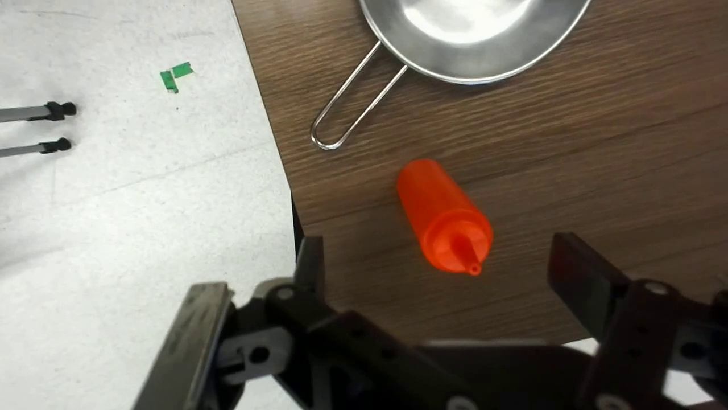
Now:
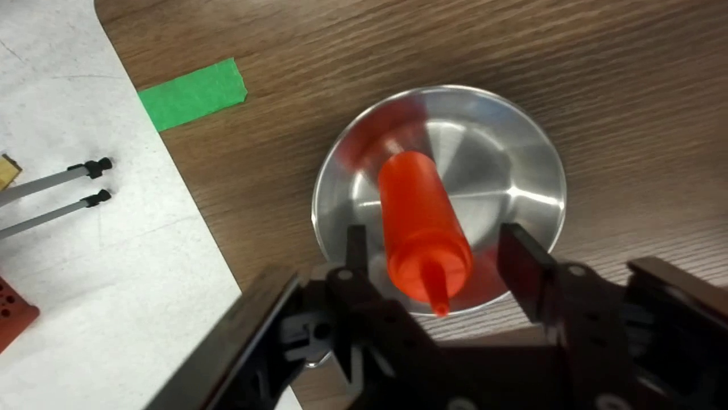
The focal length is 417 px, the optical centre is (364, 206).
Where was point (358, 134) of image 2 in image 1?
out of view
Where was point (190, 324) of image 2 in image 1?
[144, 299]
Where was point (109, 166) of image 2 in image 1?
[73, 112]
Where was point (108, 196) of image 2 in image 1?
[68, 145]
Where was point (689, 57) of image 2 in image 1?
out of view
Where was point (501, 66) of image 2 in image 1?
out of view
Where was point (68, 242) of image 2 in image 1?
[15, 197]
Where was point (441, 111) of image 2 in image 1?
out of view
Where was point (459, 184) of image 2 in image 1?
out of view
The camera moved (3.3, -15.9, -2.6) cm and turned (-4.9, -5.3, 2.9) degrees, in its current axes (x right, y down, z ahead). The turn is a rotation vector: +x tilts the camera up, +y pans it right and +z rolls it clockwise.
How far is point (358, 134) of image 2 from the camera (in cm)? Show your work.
In image 1: out of view, so can't triangulate
Depth by eye ~ 21.9 cm
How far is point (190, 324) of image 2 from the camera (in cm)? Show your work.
In image 1: (144, 299)
Lens distortion: small
Corrected for the turn = (144, 299) rotated by (4.9, 5.3, -2.9) degrees = (198, 268)
Disparity in y = 268 - 324 = -56 px
Pixels from centre = 268 - 206 = 62 px
Depth = (focal length * move down - pixels from centre * move ahead) / disparity = (417 * (-15.9) - 62 * (-2.6)) / (-56) = (-6630.3 - (-161.2)) / (-56) = -6469.1 / (-56) = 115.5 cm
